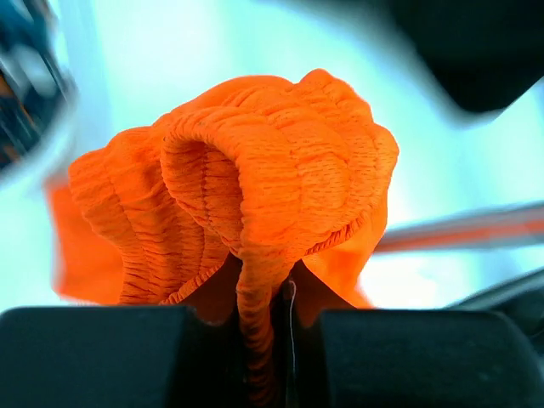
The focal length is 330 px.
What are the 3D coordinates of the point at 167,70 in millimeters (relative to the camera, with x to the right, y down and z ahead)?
(-125, -163, 391)

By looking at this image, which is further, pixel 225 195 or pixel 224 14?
pixel 224 14

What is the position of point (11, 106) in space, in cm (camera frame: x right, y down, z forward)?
(-20.0, -7.7, 25.1)

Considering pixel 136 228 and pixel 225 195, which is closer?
pixel 225 195

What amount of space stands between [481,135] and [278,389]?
22.98 inches

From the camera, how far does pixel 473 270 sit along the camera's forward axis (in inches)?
19.29

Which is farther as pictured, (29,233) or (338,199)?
(29,233)

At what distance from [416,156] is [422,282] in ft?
0.596

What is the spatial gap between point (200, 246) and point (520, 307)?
0.555m

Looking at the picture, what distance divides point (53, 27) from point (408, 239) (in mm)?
336

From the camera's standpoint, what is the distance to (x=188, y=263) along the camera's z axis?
0.143 metres

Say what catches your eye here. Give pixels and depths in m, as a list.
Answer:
- bunched waistband [272,188]: 0.087 m

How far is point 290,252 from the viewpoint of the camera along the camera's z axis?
0.094 meters

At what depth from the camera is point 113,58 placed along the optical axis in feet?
1.227

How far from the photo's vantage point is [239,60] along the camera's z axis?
422 millimetres

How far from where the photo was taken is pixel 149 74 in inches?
15.11

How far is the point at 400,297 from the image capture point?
1.445 feet

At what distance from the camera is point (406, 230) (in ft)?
0.792
